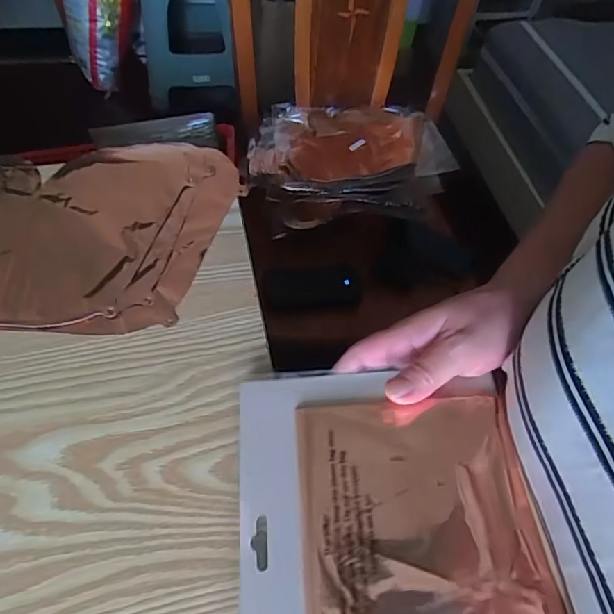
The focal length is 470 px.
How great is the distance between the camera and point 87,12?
66.73 inches

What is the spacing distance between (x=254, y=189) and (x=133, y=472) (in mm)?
565

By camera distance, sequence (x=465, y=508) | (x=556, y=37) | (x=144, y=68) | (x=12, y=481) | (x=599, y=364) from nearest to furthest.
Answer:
(x=599, y=364), (x=465, y=508), (x=12, y=481), (x=556, y=37), (x=144, y=68)

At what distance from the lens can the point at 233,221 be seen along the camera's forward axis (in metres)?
0.417

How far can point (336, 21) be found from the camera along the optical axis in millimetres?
811

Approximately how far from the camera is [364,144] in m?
0.841

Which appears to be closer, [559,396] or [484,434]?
[559,396]

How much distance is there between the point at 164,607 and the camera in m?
0.257

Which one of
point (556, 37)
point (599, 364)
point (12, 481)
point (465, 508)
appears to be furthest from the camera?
point (556, 37)

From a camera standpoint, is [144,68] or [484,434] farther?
[144,68]

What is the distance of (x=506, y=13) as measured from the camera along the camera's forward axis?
206.3 cm

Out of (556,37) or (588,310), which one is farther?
(556,37)

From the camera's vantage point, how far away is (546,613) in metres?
0.224

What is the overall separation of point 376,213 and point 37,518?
25.37 inches

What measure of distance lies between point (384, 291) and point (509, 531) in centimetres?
58.5

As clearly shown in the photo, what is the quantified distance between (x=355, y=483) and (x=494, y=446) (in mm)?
84

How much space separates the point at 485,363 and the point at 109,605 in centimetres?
25.6

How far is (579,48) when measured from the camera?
5.112 ft

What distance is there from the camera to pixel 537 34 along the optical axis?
5.017 feet

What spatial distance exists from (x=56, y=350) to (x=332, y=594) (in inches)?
9.81

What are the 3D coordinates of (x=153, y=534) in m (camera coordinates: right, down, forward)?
(-0.092, 0.136, 0.277)

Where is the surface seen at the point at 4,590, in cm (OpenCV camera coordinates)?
(-16.9, 15.8, 25.7)

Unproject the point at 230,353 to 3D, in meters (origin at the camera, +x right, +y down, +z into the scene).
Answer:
(-0.057, 0.034, 0.345)
